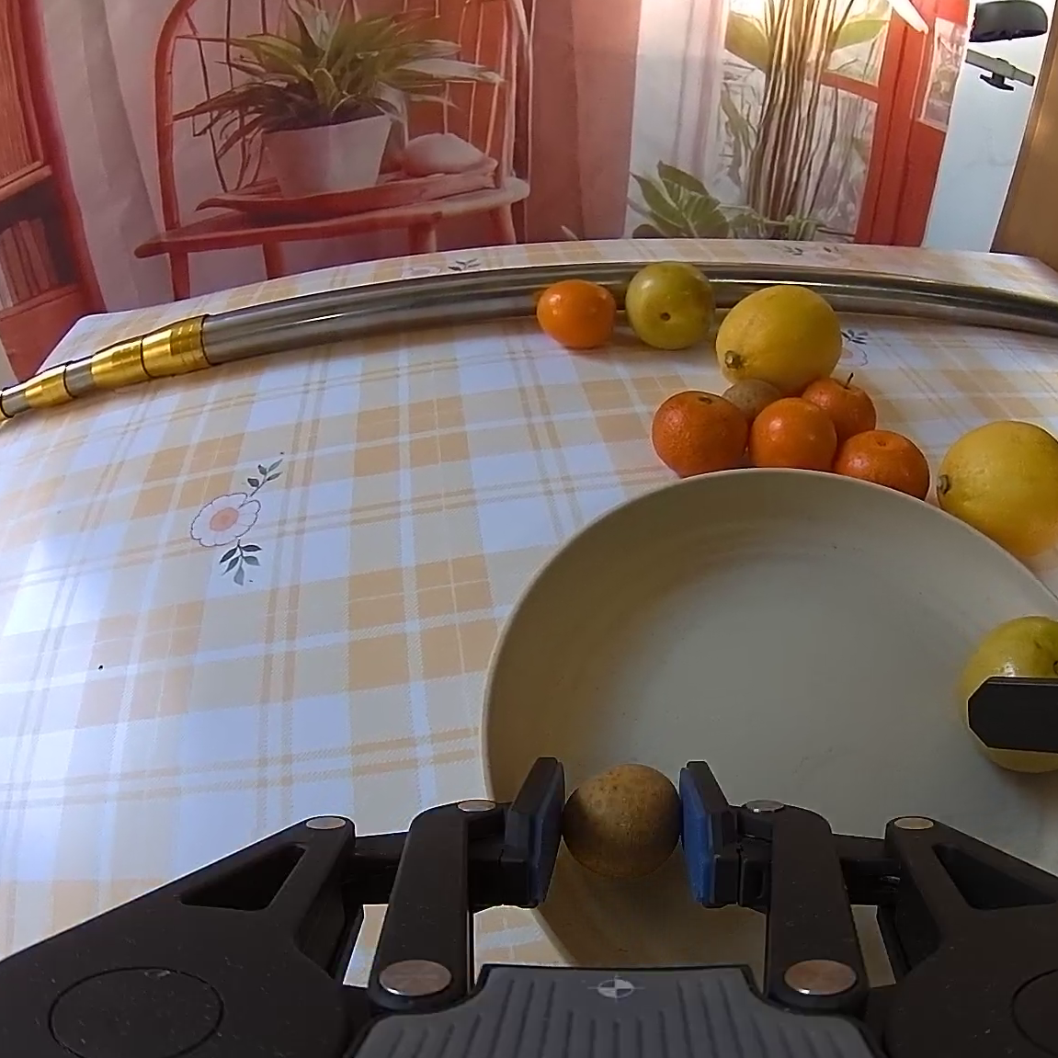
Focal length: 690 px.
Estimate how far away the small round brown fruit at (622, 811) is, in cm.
14.4
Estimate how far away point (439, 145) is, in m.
0.59
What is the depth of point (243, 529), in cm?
24.2
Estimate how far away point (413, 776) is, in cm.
18.4
